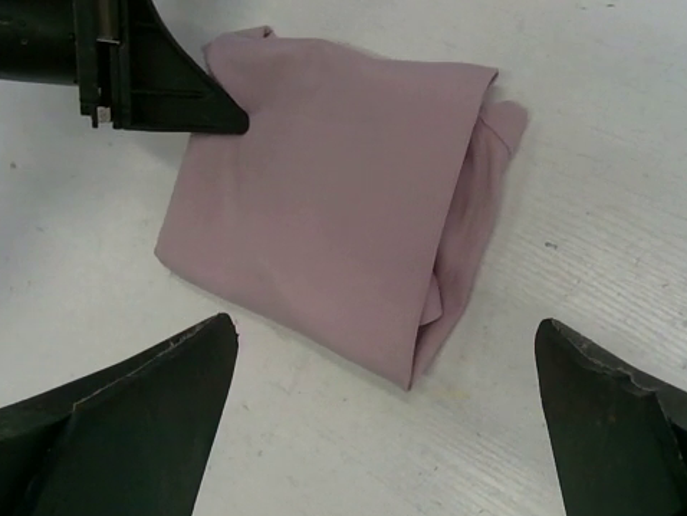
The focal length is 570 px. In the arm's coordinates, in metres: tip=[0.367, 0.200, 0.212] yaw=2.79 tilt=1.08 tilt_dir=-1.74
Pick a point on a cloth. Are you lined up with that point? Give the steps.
Cloth: pixel (341, 219)
Where the gripper would land if lowered vertically: (502, 350)
Gap right in the picture ≈ -0.104 m
Gap up in the picture ≈ 0.085 m
Picture right, in the arm's axes = (cos(yaw), sin(yaw)) = (cos(2.79), sin(2.79)) = (-0.939, 0.344)
Picture up, in the arm's axes = (-sin(yaw), cos(yaw)) = (-0.344, -0.939)
Move = gap right * picture right + gap up * picture up = -0.104 * (-0.939, 0.344) + 0.085 * (-0.344, -0.939) = (0.068, -0.116) m
Goal = tip + move = (0.367, 0.200) + (0.068, -0.116) = (0.435, 0.084) m
Length of the move = sqrt(0.068^2 + (-0.116)^2) = 0.134 m
Lined up (within 0.02 m)? 0.134 >= 0.02, so no
